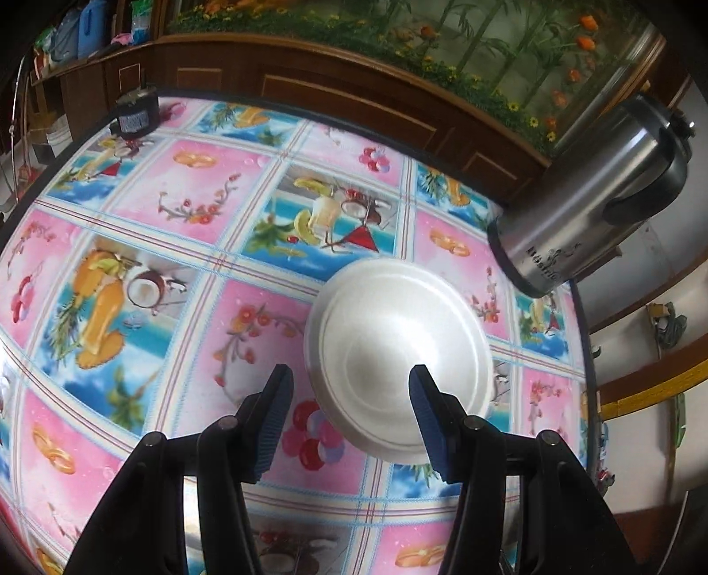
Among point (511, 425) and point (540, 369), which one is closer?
point (511, 425)

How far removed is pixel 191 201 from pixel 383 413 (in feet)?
0.749

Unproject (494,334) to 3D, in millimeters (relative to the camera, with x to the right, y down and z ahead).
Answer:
(144, 35, 246)

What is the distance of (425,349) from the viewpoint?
0.188 meters

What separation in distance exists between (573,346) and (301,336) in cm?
37.7

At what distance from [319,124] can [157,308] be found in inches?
11.62

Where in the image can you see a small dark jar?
(135,117)

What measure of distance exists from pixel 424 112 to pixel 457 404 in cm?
101.3

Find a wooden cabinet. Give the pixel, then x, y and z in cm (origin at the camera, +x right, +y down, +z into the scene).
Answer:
(354, 102), at (1.3, -69.8, 78.2)

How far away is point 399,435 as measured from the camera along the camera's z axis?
0.450 feet

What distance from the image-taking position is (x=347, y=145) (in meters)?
0.300

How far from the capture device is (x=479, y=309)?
25.3 cm

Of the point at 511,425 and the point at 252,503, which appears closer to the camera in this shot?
the point at 252,503

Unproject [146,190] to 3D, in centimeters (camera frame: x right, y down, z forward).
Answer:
(-19.4, -10.4, 18.9)

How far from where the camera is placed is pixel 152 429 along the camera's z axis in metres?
0.122

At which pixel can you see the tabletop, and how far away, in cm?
(186, 186), 20.6 cm

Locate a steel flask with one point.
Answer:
(593,204)

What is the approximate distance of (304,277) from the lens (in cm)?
20.5

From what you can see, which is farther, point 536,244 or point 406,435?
point 536,244

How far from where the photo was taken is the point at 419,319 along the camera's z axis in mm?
191

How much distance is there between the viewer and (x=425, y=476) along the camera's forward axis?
0.165 m
